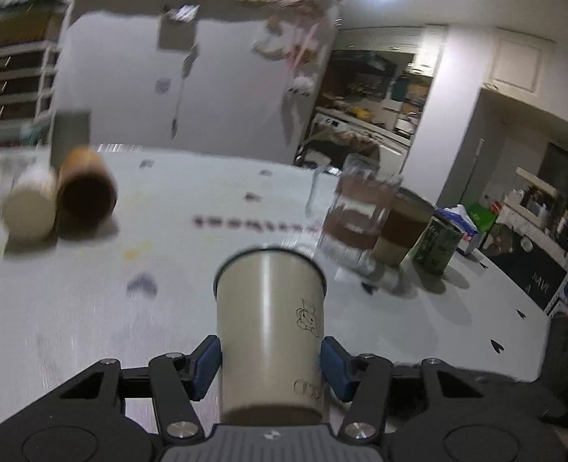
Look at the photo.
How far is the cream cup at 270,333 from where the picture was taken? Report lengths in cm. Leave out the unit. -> 13.4
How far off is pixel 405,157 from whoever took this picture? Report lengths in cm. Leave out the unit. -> 211.0
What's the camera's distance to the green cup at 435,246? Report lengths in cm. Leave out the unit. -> 43.0
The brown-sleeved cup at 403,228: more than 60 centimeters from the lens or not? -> No.
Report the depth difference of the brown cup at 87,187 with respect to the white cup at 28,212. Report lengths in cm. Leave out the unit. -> 9.2
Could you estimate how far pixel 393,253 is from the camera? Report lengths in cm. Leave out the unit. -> 41.1
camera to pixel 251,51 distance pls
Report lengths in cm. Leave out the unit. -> 109.5
